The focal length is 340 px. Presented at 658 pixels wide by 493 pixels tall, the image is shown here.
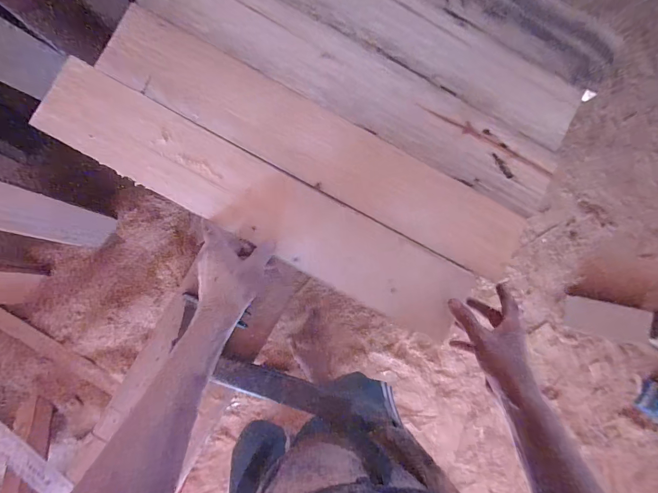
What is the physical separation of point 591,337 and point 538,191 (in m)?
1.147

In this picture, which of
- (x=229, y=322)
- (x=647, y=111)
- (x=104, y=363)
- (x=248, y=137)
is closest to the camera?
(x=229, y=322)

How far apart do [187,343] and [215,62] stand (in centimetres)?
37.6

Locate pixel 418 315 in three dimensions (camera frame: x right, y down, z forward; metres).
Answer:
(0.130, 0.101, 0.504)

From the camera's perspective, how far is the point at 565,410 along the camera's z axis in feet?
4.210

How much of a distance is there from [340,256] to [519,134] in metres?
0.321

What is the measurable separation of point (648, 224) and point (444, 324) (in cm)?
139.8

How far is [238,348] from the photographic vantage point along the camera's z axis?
0.476 metres

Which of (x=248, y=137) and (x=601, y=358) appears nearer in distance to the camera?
(x=248, y=137)

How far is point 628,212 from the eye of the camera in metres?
1.358

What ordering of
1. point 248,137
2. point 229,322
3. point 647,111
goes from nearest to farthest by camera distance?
point 229,322
point 248,137
point 647,111

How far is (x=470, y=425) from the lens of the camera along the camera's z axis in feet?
4.122

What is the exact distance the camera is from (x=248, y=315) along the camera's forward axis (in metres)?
0.487

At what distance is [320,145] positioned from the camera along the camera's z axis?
1.612 ft

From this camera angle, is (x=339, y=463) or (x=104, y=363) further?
(x=104, y=363)

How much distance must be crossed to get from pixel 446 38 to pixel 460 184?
0.212 meters

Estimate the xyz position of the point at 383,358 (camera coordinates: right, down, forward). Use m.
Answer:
(0.197, 0.407, 1.249)

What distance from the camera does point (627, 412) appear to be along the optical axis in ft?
4.284

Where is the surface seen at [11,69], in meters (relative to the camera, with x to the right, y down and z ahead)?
(-0.709, -0.395, 0.747)

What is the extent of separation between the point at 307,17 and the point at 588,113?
4.139 feet

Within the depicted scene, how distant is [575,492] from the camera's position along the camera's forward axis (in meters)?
0.345

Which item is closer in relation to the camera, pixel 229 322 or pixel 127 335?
pixel 229 322

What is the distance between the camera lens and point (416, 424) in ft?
4.077
